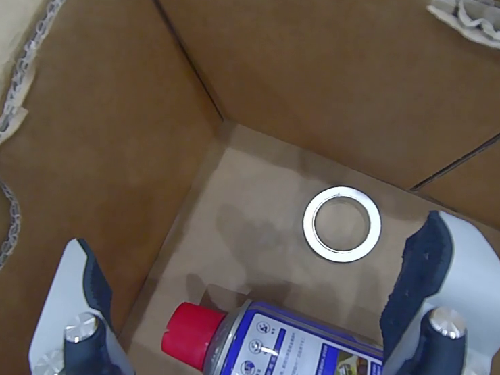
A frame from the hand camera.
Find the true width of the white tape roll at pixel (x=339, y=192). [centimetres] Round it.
I'd say 5 cm.

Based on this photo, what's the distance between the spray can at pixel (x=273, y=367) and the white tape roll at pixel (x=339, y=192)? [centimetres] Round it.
About 12 cm, straight-line.

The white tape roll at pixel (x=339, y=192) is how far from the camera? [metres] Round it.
Maybe 0.22 m.

